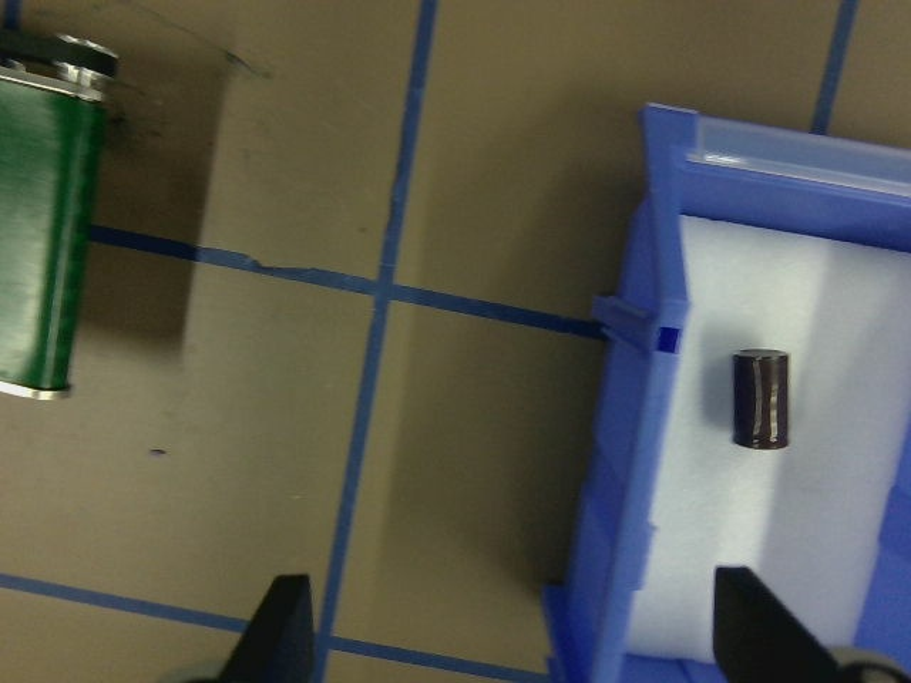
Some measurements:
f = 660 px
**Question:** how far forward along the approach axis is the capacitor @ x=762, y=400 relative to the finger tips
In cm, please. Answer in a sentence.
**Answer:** The forward offset of the capacitor @ x=762, y=400 from the gripper's fingertips along the tool axis is 22.0 centimeters.

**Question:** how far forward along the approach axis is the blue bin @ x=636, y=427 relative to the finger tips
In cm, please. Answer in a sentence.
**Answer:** The forward offset of the blue bin @ x=636, y=427 from the gripper's fingertips along the tool axis is 13.6 centimeters.

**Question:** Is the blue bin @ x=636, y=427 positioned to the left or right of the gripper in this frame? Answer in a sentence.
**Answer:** For alignment with the blue bin @ x=636, y=427, the direction of travel is right.

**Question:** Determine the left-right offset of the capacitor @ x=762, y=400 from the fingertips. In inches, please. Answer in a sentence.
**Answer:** Compared with the fingertips, the capacitor @ x=762, y=400 sits off to the side by 6.4 inches to the right.

